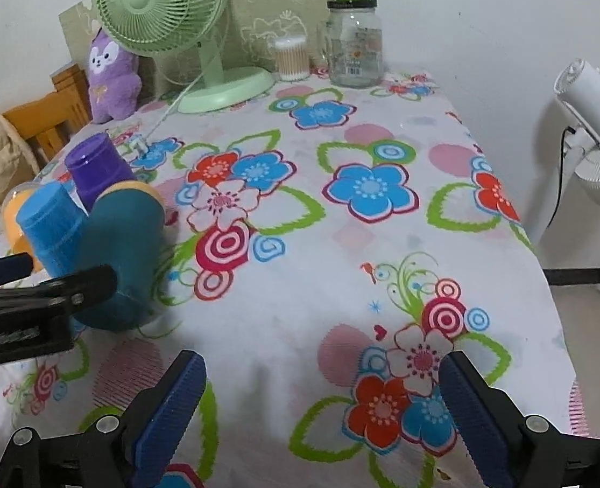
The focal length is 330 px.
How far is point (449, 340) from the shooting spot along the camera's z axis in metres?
0.172

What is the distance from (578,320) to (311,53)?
115.9 cm

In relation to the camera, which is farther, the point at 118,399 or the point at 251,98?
the point at 251,98

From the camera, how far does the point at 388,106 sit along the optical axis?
0.399m

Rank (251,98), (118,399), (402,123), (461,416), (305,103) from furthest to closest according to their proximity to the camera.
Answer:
(251,98) → (305,103) → (402,123) → (118,399) → (461,416)

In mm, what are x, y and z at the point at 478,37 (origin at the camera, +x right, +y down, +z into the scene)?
(326, -398, 471)

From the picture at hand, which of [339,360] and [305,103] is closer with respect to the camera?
[339,360]

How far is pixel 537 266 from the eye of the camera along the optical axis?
0.196 meters

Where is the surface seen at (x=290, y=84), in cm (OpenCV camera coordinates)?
(-1.9, -26.4, 50.4)

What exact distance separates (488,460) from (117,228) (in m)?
0.239

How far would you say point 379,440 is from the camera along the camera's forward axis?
0.140 metres

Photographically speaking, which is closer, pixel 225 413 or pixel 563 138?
pixel 225 413

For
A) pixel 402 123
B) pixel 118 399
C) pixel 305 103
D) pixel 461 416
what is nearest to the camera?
pixel 461 416

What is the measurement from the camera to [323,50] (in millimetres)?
543

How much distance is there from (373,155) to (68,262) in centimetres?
29.8

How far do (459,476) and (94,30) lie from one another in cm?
88.0

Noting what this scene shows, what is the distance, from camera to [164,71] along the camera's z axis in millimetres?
590

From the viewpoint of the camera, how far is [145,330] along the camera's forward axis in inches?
8.12

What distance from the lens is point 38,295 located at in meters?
0.109

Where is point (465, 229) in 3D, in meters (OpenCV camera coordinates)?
(0.125, -0.012, 0.230)

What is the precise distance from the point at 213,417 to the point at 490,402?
0.466ft

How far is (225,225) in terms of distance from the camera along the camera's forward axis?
0.883ft

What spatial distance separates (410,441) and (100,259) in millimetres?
213
